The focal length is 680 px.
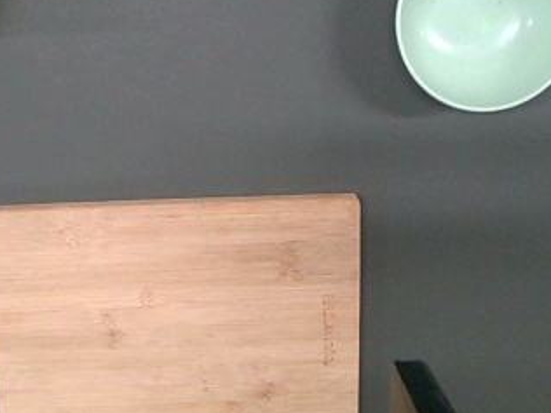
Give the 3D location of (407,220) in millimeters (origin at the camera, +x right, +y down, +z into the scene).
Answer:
(111, 11, 582)

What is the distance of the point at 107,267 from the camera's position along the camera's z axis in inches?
22.32

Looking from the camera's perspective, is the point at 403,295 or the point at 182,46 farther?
the point at 403,295

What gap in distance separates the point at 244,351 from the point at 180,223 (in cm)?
12.9

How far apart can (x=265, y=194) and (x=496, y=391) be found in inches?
11.18

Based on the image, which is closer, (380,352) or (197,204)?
(197,204)

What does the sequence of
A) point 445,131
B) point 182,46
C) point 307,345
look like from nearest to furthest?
point 182,46 < point 445,131 < point 307,345

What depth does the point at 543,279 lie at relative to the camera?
607mm

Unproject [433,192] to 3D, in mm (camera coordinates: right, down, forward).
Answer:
(132, -13, 575)

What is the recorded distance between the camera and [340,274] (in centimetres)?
58.1

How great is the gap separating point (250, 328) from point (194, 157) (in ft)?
0.513

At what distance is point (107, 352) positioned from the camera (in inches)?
23.38

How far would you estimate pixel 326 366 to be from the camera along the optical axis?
0.609m

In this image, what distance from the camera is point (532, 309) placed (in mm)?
616

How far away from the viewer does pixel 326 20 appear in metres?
0.524

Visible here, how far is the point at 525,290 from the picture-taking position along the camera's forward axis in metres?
0.610

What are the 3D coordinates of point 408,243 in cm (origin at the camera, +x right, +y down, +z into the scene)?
(11.3, 3.0, 58.9)

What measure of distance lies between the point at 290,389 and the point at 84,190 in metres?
0.251

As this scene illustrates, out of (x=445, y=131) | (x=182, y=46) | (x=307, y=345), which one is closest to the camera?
(x=182, y=46)

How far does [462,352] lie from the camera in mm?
626

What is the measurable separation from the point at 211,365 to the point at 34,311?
6.32 inches

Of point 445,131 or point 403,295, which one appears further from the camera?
point 403,295

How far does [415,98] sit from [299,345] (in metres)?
0.234
